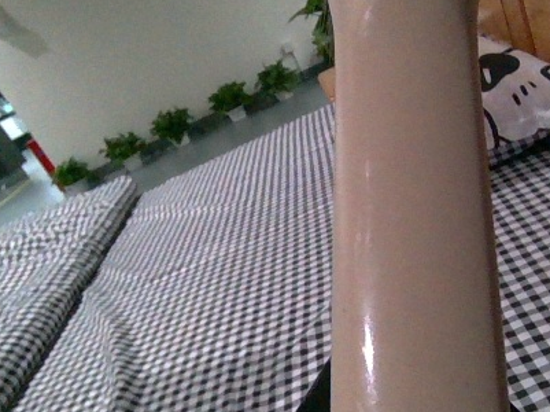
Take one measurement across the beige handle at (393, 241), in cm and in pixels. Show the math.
Physical span ≈ 2.3 cm
Edge pixels: (333, 244), (492, 238)
Apparent span = sqrt((492 - 333)^2 + (244 - 238)^2) = 159 px
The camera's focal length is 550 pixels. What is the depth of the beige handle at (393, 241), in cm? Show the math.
Distance = focal length * physical span / apparent span = 550 * 2.3 / 159 = 8.0 cm
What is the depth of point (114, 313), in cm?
103.6
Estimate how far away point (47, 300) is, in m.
1.099
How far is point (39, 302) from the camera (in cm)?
109.0
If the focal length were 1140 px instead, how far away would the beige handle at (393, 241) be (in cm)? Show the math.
Distance = focal length * physical span / apparent span = 1140 * 2.3 / 159 = 16.5 cm
